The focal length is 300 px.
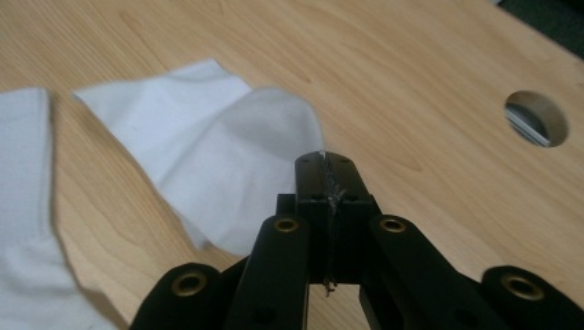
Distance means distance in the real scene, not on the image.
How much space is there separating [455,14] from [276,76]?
0.578ft

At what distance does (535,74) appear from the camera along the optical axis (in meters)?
0.245

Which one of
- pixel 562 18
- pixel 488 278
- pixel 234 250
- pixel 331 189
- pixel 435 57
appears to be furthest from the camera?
pixel 562 18

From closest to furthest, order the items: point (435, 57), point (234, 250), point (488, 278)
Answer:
point (488, 278) → point (234, 250) → point (435, 57)

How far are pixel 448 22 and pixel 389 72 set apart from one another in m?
0.085

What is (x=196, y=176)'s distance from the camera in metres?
0.172

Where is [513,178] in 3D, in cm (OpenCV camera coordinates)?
(15.4, 0.9, 20.6)

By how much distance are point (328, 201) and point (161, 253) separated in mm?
127

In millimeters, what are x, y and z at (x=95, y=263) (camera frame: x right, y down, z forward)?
(-106, 53, 160)

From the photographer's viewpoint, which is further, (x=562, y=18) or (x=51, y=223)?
(x=562, y=18)

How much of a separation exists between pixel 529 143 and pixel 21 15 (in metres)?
0.382

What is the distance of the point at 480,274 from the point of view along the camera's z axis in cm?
17.9

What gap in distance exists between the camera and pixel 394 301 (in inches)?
2.49

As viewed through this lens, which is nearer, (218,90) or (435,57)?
(218,90)

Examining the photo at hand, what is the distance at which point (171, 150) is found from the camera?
18.2 centimetres

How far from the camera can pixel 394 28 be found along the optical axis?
24.9 cm

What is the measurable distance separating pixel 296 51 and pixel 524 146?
0.597 ft

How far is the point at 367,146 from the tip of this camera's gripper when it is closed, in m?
0.103

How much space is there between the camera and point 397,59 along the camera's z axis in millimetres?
236

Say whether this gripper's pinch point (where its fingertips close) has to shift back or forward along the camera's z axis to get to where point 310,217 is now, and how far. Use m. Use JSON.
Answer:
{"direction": "back", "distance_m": 0.034}

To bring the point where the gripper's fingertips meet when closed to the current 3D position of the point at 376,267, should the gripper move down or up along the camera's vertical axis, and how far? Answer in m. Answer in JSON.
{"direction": "down", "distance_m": 0.017}

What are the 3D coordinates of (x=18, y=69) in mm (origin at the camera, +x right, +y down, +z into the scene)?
(-183, -64, 200)

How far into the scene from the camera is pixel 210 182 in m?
0.171

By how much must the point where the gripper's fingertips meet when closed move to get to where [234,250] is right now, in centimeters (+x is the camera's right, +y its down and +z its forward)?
(-3.9, 4.0, 4.9)

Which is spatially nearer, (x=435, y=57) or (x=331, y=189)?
(x=331, y=189)

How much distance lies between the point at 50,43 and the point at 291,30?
0.174 m

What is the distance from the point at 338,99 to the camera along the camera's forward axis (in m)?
0.216
